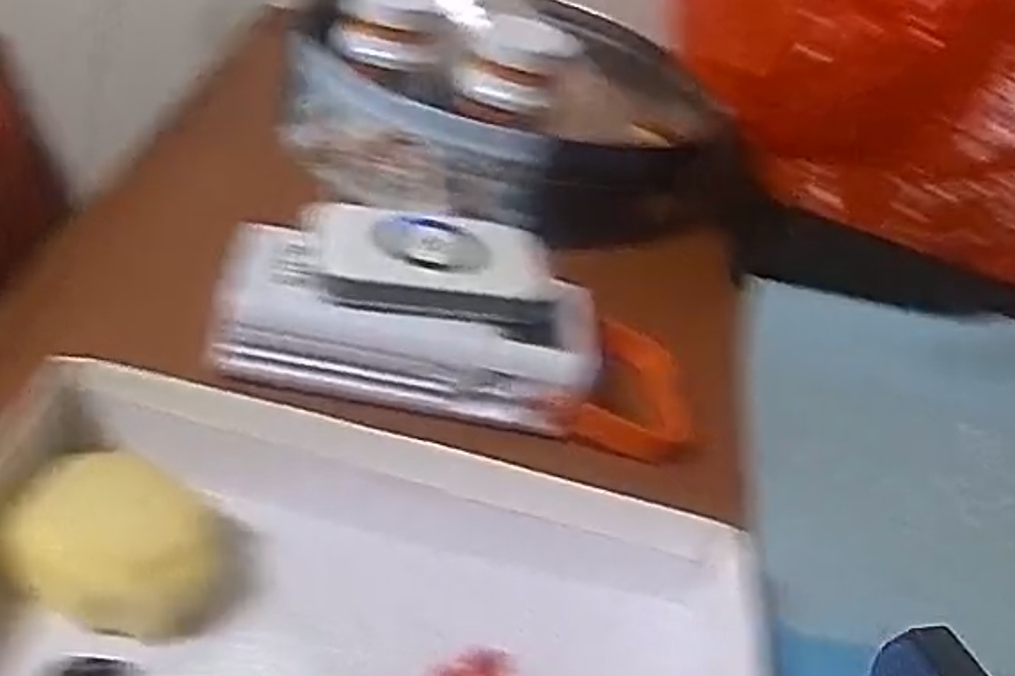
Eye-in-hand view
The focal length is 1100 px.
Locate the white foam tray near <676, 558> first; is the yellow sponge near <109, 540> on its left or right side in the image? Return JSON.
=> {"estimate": "left"}
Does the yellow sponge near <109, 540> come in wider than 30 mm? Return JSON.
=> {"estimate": true}
